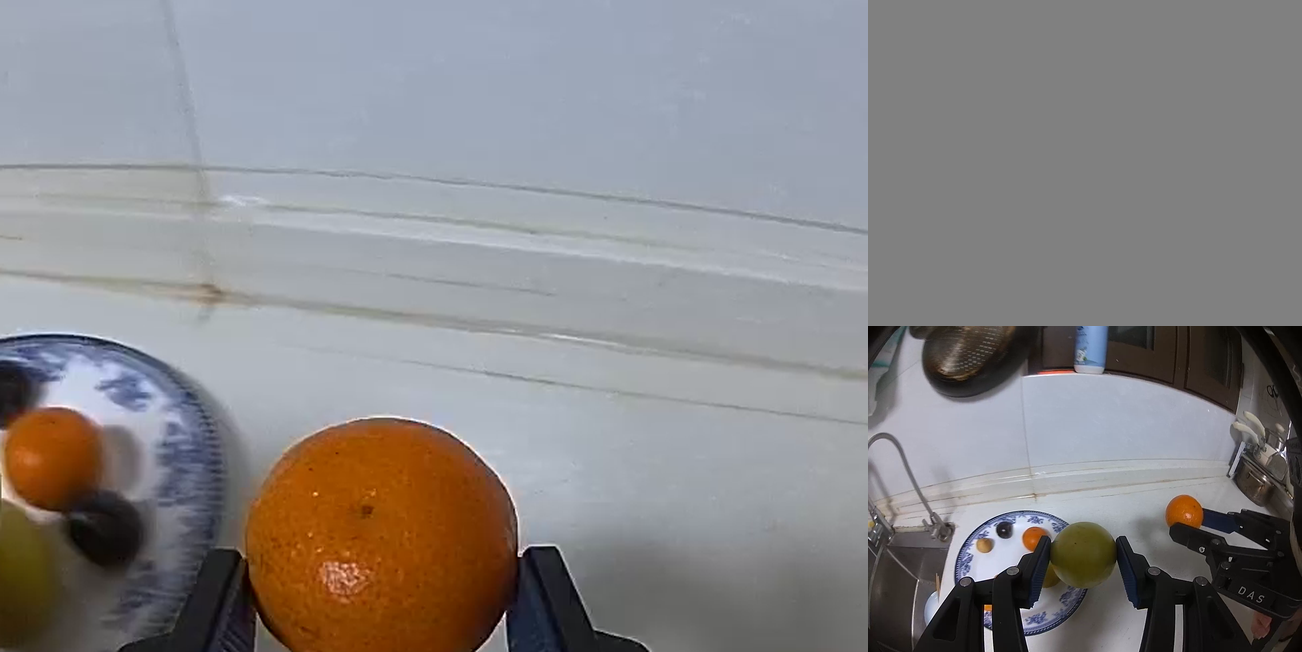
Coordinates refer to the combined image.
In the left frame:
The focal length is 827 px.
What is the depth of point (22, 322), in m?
0.404
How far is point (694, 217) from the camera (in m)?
0.313
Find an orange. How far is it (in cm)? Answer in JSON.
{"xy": [383, 552], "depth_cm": 10.3}
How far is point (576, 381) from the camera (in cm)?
33.1
